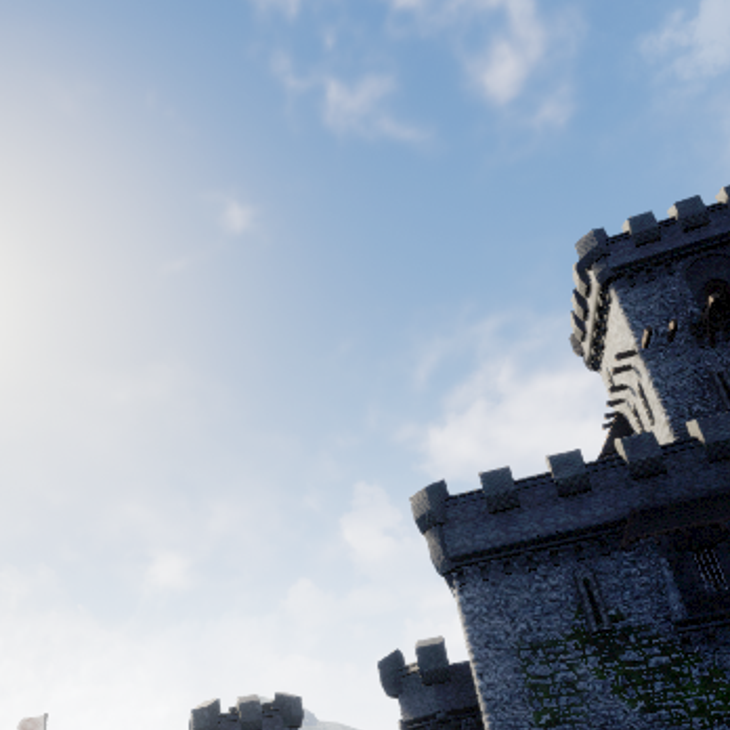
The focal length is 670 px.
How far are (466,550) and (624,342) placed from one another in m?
18.3

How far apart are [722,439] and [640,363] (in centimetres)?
1044

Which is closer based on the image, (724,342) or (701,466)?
(701,466)

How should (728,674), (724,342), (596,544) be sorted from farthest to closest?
(724,342) → (596,544) → (728,674)

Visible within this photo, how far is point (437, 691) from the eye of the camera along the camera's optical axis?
3058cm

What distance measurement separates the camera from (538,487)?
2987cm

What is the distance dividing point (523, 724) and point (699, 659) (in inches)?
279

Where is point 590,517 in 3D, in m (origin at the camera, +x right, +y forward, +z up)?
(9.43, 28.70, -6.70)

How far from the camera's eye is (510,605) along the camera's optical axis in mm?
27846

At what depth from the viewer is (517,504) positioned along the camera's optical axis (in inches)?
1157

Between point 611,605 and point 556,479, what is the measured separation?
5600 mm

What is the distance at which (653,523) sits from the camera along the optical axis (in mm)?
27538

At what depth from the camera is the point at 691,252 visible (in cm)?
4074

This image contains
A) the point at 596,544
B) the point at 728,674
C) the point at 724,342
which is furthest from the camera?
the point at 724,342

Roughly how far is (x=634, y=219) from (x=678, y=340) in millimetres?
7866

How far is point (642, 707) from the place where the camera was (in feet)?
81.5

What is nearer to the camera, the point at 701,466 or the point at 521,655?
the point at 521,655

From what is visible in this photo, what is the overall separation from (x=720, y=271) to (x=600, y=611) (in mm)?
22090

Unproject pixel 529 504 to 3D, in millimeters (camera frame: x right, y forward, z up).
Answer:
(7105, 29566, -6372)

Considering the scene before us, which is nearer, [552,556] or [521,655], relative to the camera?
[521,655]

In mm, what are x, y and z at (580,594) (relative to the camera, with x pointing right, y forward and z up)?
(8809, 27436, -9701)

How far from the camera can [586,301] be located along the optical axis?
45.9 m

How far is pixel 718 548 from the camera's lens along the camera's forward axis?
91.1ft
